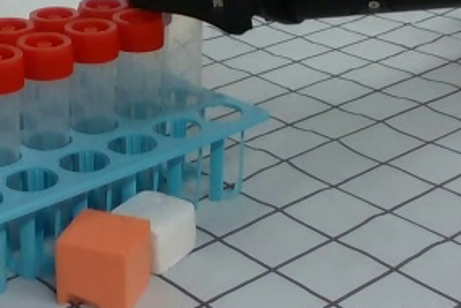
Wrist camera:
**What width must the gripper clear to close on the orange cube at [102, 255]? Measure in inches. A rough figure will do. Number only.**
2

